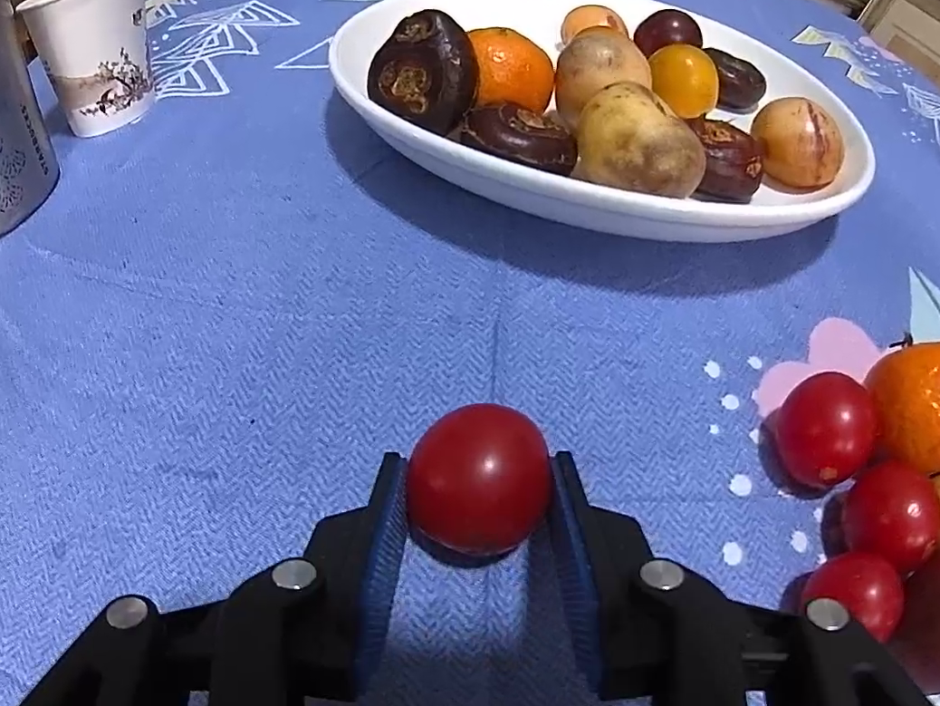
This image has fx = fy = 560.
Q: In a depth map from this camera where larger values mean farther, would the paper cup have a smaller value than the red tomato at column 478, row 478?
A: No
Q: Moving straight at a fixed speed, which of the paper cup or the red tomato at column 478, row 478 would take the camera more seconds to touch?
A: The paper cup
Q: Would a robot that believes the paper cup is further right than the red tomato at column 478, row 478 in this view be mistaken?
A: Yes
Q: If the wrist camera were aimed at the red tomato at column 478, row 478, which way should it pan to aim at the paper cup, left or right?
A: Left
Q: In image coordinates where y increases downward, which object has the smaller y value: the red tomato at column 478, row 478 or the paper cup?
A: The paper cup
